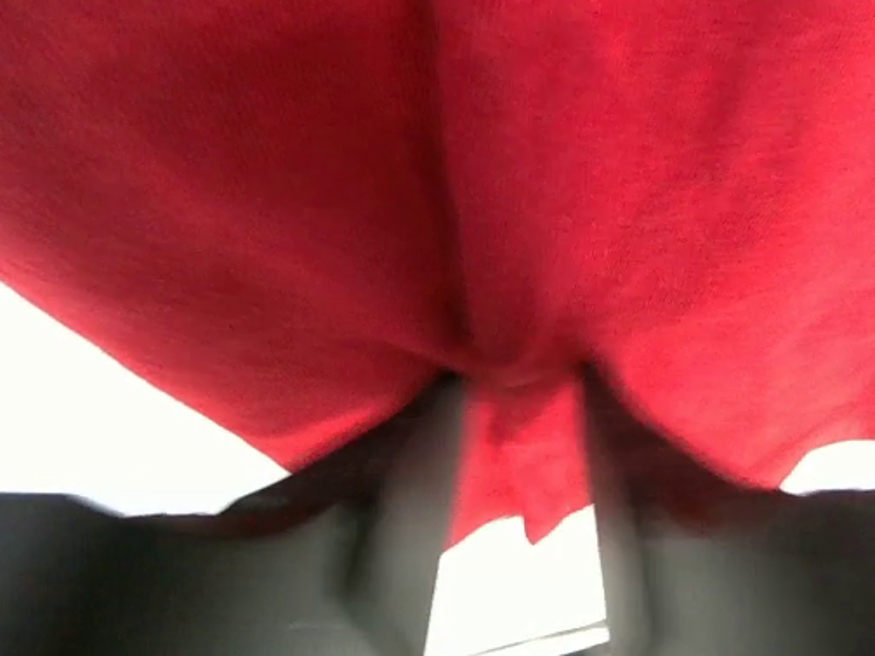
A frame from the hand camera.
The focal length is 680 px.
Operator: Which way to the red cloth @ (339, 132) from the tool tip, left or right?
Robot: left
